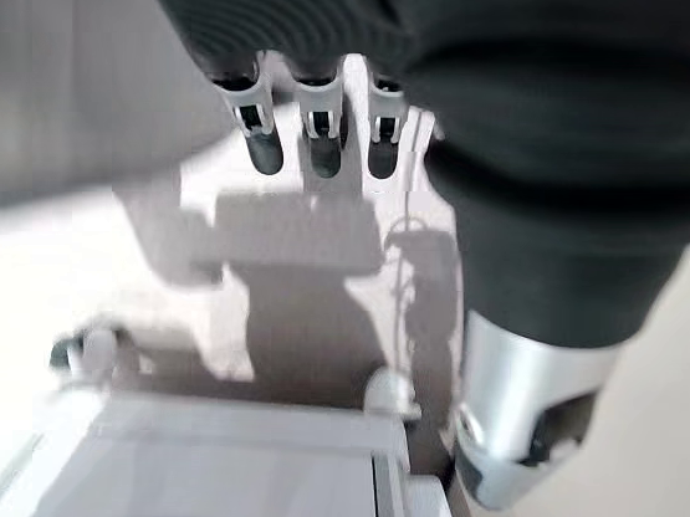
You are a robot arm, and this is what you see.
As the crow flies, the surface at column 211, row 338 to the surface at column 587, row 498 is 65.6 centimetres.
The camera sees the surface at column 387, row 292 at a depth of 71.5 centimetres.
The surface at column 170, row 276 appears at a camera distance of 72.0 centimetres.
The surface at column 281, row 257 has a depth from the camera of 70.3 centimetres.
